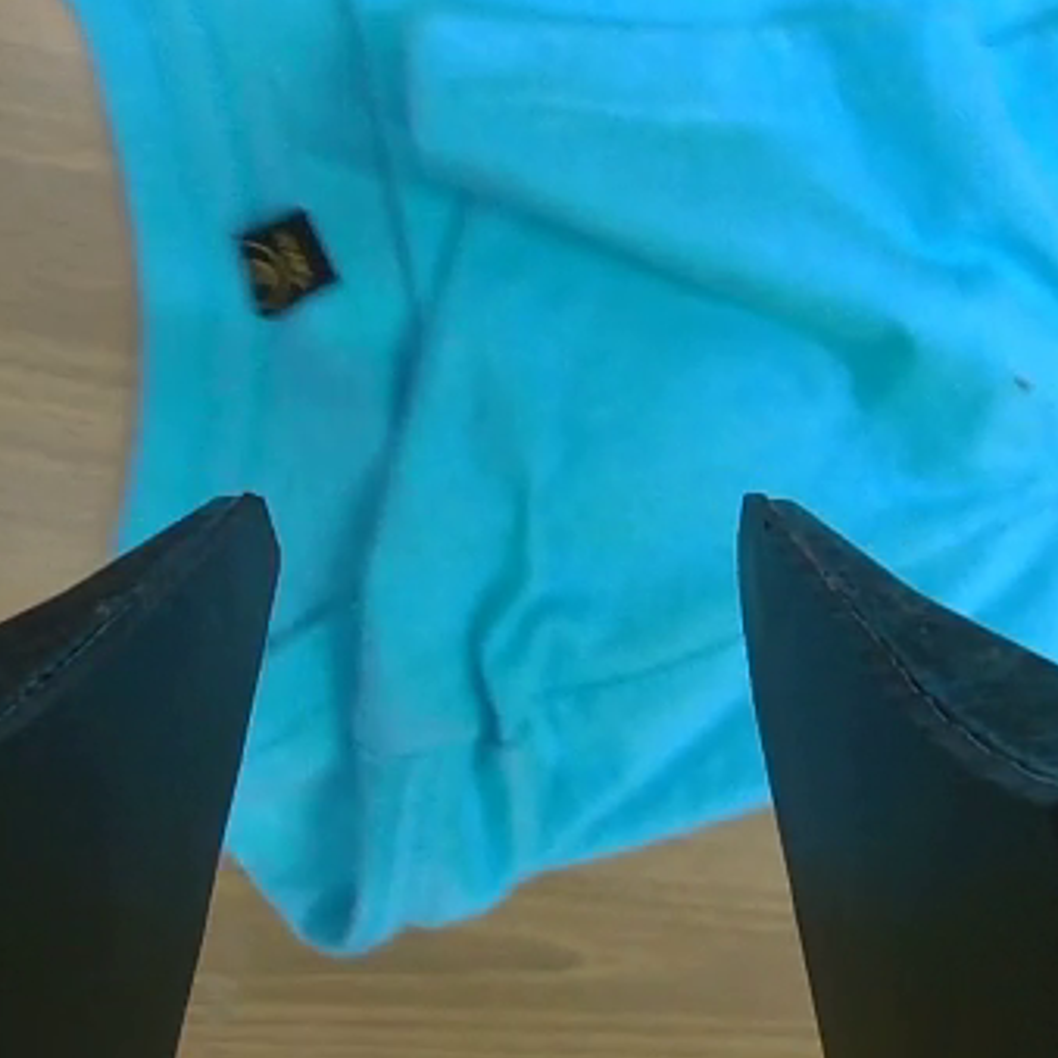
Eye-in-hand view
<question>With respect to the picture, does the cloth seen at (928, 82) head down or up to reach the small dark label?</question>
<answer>Down.</answer>
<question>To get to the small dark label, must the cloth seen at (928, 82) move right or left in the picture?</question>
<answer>Left.</answer>
